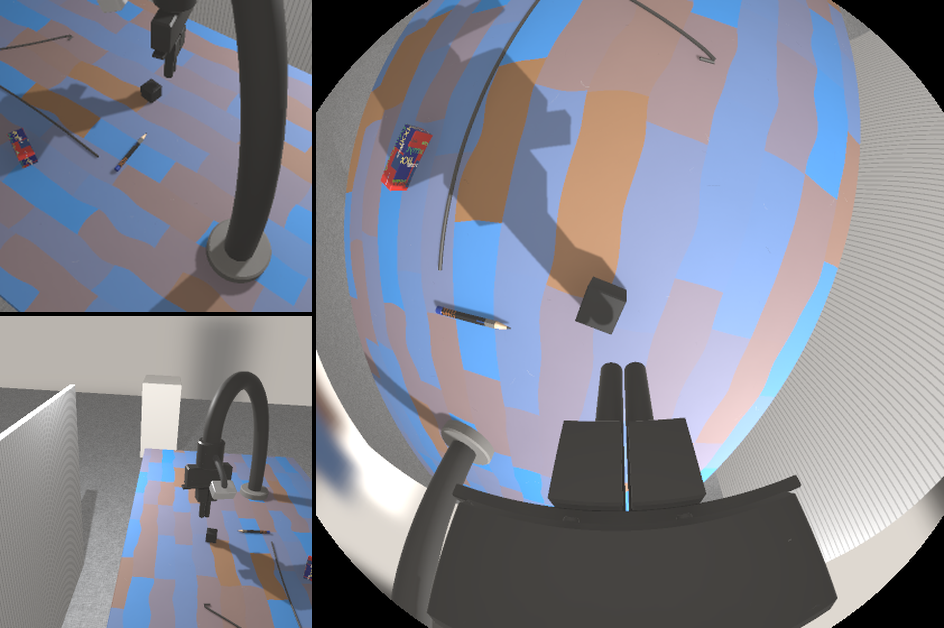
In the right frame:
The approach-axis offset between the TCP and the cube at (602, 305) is 1.1 inches.
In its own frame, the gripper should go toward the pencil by 5.4 inches left and 0.6 inches up.
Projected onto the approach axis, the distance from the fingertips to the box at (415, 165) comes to 2.2 inches.
